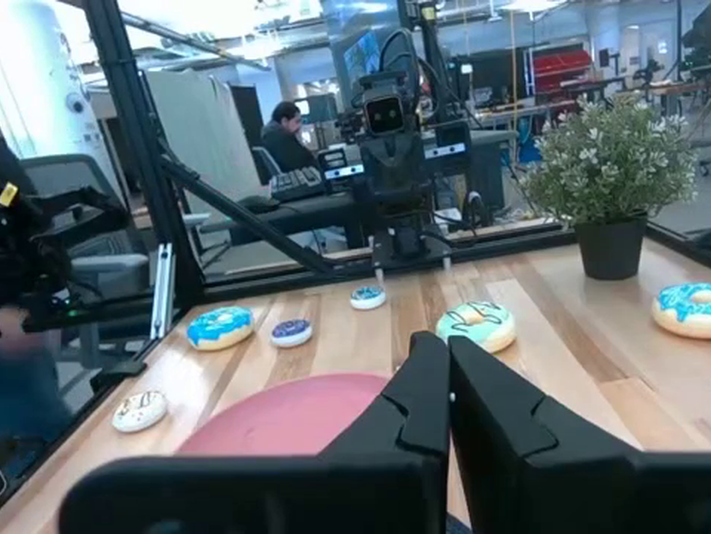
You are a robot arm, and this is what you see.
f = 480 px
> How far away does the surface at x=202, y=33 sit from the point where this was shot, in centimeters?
407.3 centimetres
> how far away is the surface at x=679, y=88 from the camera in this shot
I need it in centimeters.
365.9 centimetres
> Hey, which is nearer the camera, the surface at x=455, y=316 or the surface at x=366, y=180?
The surface at x=455, y=316
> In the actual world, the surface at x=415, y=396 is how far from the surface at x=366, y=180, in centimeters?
53.4 centimetres
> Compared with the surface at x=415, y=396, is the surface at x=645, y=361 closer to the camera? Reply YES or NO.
NO
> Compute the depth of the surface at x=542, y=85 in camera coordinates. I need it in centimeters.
375.6 centimetres
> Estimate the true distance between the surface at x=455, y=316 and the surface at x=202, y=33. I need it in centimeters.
429.4 centimetres
